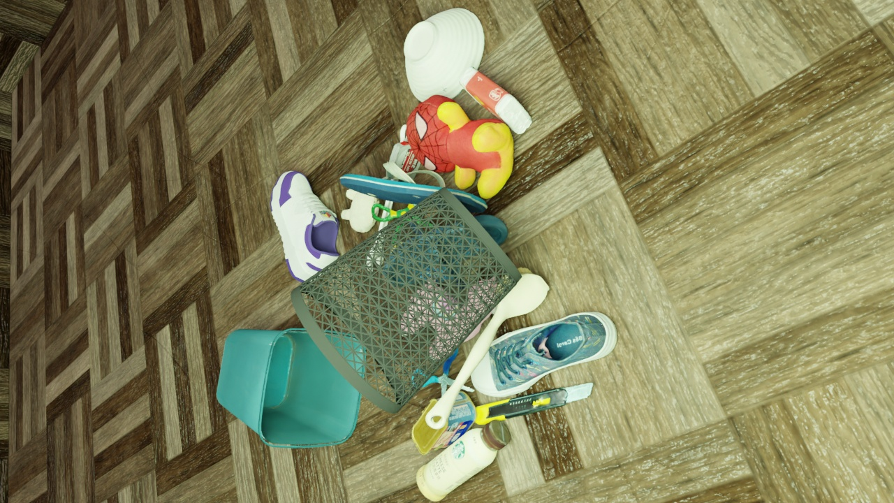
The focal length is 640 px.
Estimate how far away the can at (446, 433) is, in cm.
97.1
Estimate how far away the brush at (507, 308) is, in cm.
87.7
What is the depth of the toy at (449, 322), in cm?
98.4
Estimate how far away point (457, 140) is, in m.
0.980
